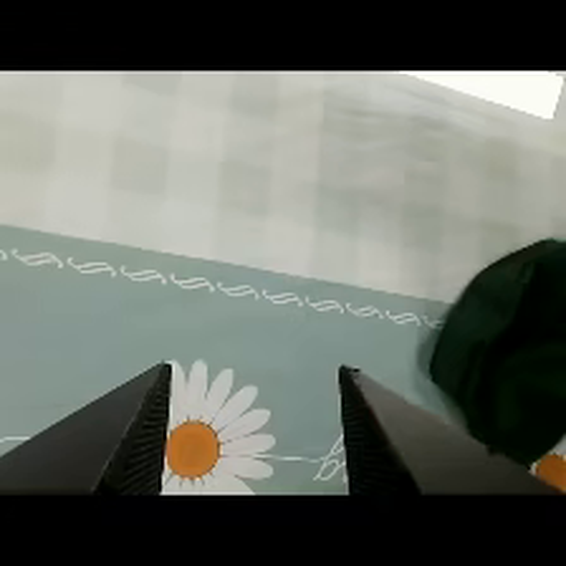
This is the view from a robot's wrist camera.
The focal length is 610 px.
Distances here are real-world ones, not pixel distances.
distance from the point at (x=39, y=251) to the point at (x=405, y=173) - 29.4 cm.
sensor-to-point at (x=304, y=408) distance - 44.2 cm.
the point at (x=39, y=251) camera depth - 39.4 cm.
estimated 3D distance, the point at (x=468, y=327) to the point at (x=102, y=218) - 29.8 cm.
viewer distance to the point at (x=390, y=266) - 48.5 cm.
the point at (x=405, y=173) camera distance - 50.2 cm.
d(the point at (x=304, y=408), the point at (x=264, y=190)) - 16.4 cm.
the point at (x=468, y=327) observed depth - 49.2 cm.
